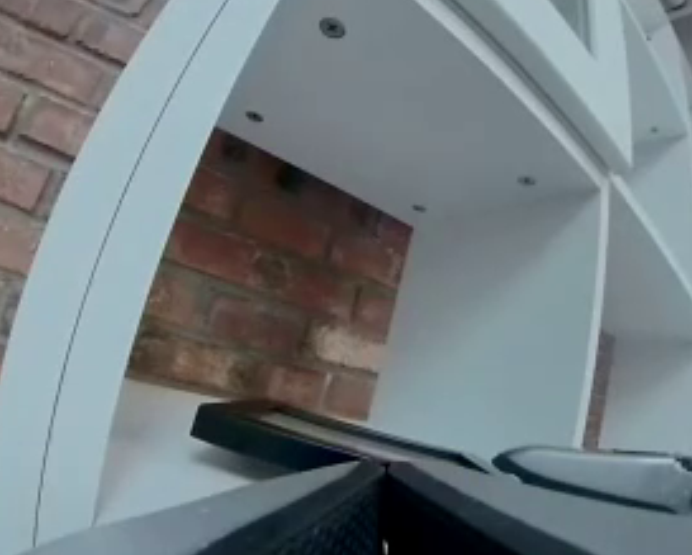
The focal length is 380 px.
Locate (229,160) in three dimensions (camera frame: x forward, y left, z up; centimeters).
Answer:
(41.4, 13.1, 13.0)

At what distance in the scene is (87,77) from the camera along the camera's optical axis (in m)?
0.335

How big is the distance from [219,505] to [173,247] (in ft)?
1.139

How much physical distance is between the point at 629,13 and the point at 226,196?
57.0 centimetres

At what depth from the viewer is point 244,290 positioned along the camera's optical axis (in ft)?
1.376

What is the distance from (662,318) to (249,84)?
73.5cm

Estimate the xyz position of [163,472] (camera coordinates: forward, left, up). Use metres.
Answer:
(0.138, 0.074, -0.078)

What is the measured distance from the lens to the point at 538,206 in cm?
29.7

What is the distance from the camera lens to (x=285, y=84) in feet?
0.817

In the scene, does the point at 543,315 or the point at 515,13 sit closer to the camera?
the point at 515,13

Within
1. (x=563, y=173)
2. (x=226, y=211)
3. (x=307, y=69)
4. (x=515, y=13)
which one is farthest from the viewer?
(x=226, y=211)

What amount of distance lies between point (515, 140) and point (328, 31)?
0.457ft

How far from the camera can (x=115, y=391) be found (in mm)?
92

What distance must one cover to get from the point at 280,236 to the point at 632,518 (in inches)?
16.46

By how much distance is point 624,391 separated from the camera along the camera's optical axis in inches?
28.81

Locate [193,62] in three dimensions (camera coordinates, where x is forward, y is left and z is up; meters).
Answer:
(0.106, 0.047, 0.066)

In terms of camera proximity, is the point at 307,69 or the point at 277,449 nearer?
the point at 277,449

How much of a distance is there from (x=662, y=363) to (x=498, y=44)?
853 mm

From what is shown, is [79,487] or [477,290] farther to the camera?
[477,290]

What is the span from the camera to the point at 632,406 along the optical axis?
706 mm

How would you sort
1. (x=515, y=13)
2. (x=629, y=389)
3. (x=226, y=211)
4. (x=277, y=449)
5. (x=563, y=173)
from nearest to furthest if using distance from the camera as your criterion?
(x=277, y=449)
(x=515, y=13)
(x=563, y=173)
(x=226, y=211)
(x=629, y=389)

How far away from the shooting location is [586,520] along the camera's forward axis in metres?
0.063

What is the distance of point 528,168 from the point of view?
261 mm
